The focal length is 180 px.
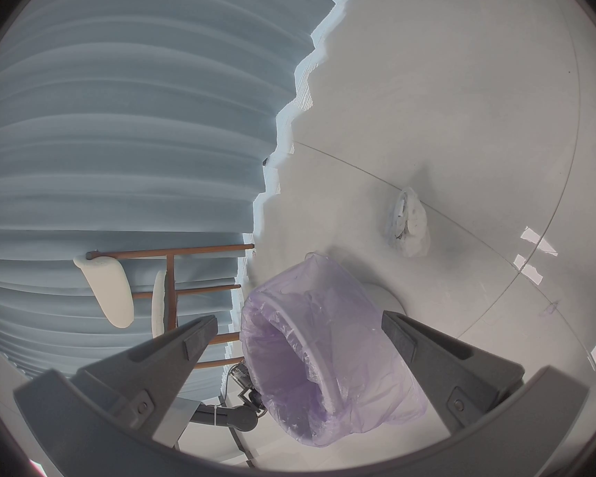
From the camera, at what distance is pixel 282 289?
0.828 ft

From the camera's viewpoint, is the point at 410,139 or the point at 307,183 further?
the point at 307,183

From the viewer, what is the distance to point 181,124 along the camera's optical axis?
0.416m

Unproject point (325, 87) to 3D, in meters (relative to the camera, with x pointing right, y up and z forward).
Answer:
(0.079, 0.439, 0.420)

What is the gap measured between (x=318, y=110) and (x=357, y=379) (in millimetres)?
604

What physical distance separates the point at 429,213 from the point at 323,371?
0.286 meters

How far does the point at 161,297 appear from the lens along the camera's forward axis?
1.544 feet

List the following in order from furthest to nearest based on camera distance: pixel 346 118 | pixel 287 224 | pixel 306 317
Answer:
pixel 287 224 > pixel 346 118 > pixel 306 317

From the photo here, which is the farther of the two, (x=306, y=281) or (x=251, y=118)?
(x=251, y=118)

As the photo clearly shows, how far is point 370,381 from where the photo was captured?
0.499ft

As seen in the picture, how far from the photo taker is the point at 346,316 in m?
0.202

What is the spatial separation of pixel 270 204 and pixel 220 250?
308 millimetres

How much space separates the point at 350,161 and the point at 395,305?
0.324 meters

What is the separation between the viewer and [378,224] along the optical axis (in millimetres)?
343

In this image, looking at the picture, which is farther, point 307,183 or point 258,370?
point 307,183

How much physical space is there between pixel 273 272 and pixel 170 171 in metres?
0.519

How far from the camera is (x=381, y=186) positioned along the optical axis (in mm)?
333

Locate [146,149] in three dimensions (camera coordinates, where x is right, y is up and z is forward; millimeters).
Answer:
(-506, 290, 447)

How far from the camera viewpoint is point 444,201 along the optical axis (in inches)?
9.29

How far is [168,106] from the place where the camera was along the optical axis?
1.257 feet

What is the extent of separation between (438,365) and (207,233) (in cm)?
87.3

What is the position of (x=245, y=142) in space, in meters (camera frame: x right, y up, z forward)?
(-0.185, 0.333, 0.563)

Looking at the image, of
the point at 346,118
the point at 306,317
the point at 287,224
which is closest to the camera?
the point at 306,317
